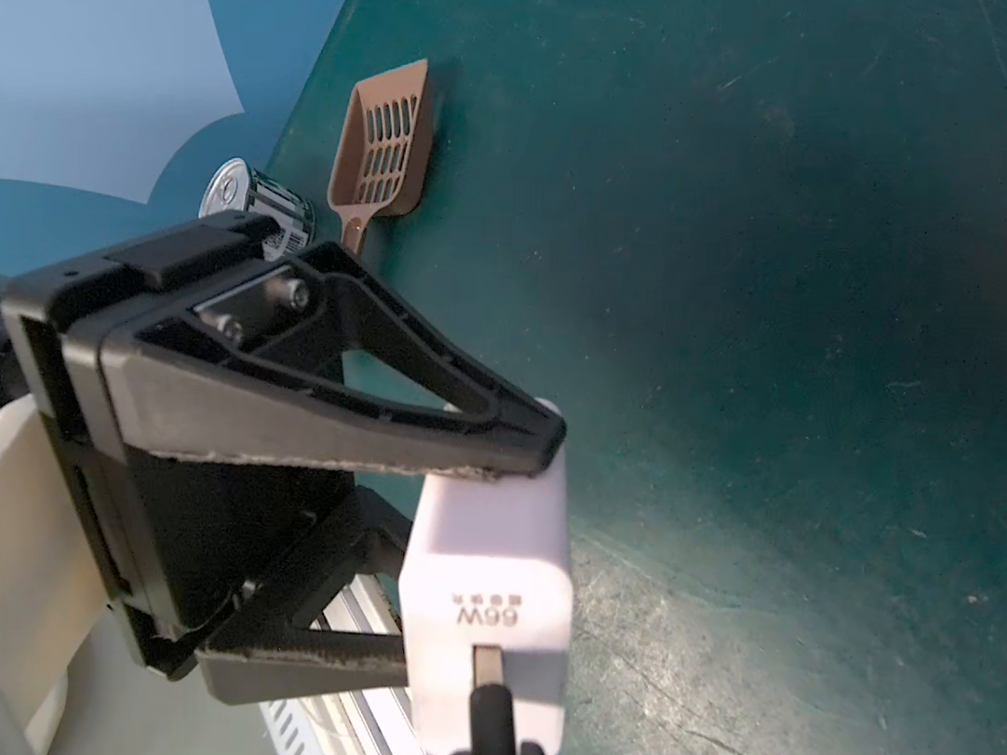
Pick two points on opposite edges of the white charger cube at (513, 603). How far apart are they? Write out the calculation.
Real span ≈ 2.8 cm
Edges: (402, 609), (573, 600)
Span in the image = √((573 - 402)² + (609 - 600)²) = 171 px
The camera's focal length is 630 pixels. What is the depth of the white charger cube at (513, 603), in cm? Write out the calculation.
Depth = focal length · real span / span in the image = 630 · 2.8 / 171 = 10.3 cm
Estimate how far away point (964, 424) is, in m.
0.226
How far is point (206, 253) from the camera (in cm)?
13.8
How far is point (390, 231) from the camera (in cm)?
46.3
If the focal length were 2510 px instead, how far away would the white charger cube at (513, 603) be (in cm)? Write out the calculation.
Depth = focal length · real span / span in the image = 2510 · 2.8 / 171 = 41.1 cm
